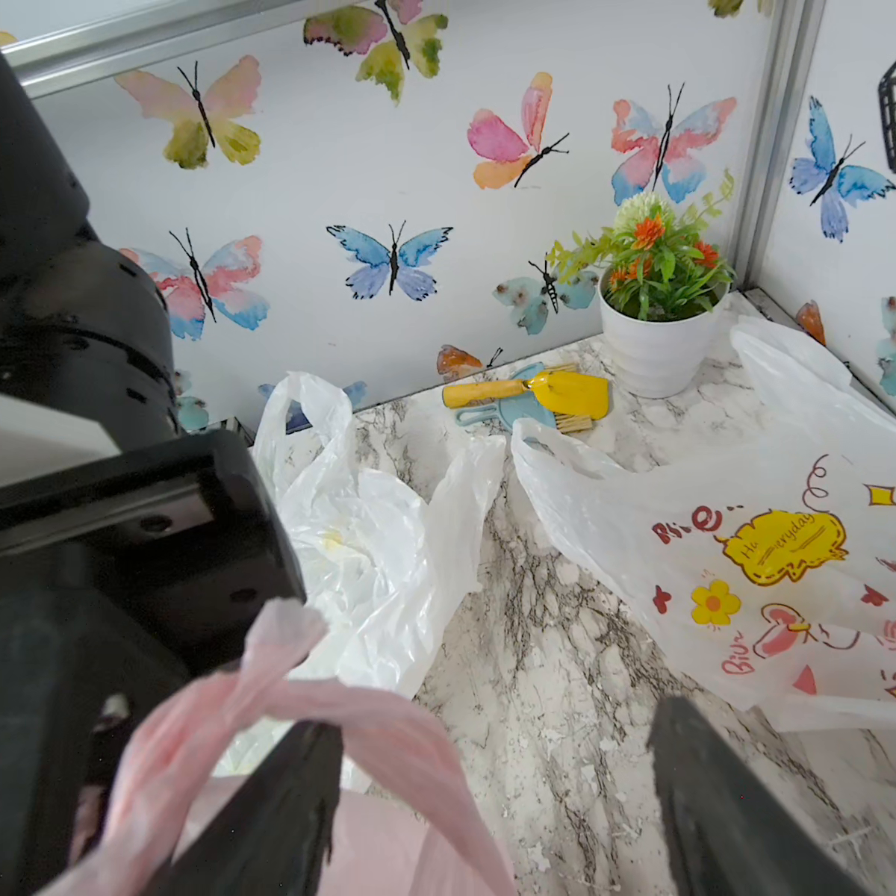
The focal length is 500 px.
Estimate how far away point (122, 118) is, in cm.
45.8
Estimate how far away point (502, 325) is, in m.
0.696
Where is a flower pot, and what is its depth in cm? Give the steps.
Location: (656, 352)
Edges: (609, 350), (713, 344)
Apparent size = √((713 - 609)² + (350 - 344)²) = 104 px
True size ≈ 10.6 cm
Distance = focal length · true size / apparent size = 500 · 10.6 / 104 = 51.0 cm
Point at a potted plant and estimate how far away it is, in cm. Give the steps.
Location: (667, 281)
Edges: (619, 209), (705, 355)
Apparent size = √((705 - 619)² + (355 - 209)²) = 169 px
True size ≈ 16.9 cm
Distance = focal length · true size / apparent size = 500 · 16.9 / 169 = 50.0 cm
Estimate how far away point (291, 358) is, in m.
0.657
